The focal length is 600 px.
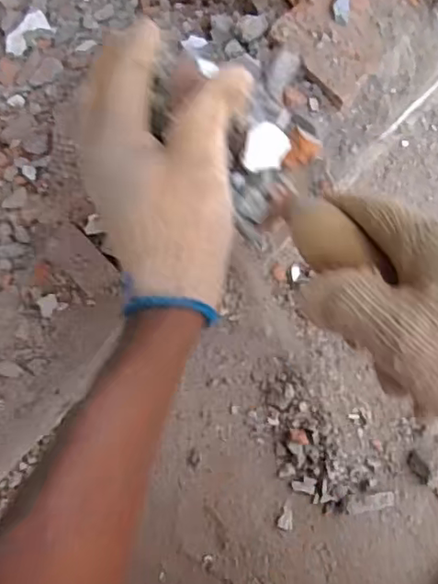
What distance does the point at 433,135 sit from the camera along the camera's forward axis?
57.2cm

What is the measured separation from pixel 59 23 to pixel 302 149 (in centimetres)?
36.0

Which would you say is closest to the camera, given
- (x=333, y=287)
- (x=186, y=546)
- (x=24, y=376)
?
(x=333, y=287)

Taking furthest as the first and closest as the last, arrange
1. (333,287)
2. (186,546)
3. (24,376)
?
(186,546) → (24,376) → (333,287)

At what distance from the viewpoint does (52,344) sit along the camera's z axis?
486 mm

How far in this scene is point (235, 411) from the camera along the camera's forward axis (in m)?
0.55

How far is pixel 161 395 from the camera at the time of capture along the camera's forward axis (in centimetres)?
33.3

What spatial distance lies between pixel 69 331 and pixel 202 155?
220mm

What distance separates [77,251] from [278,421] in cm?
23.0

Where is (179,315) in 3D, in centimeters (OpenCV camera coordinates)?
(-2.1, 1.3, 33.1)

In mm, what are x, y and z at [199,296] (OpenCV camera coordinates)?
(-10, 2, 337)

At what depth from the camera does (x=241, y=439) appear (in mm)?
548

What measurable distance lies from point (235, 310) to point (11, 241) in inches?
7.81

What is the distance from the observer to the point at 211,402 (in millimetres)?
554

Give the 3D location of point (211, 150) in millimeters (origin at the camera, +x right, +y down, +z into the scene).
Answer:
(-3, -77, 331)

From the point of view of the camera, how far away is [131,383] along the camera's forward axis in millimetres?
319

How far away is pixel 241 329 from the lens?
0.56 metres

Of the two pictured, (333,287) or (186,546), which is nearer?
(333,287)

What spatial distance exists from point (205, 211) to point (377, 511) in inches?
13.51

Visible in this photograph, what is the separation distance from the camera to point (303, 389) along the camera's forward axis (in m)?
0.54

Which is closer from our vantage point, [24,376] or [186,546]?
[24,376]

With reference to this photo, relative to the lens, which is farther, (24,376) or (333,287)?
(24,376)
